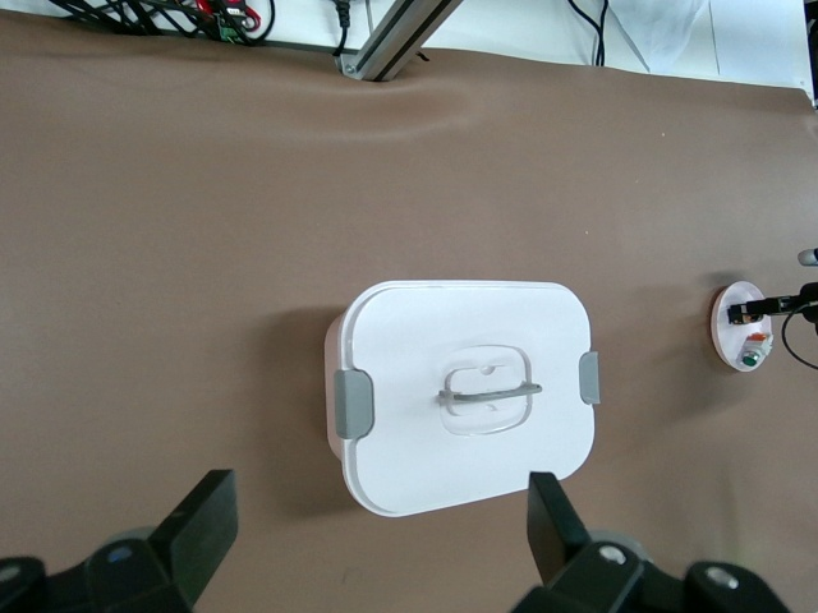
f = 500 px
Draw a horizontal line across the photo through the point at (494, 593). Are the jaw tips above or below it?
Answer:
Above
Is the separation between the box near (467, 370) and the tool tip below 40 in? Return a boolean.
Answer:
True
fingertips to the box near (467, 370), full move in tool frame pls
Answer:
Right: 2.7 in, then down: 1.3 in, then forward: 14.5 in
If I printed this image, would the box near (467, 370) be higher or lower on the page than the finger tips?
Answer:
Higher
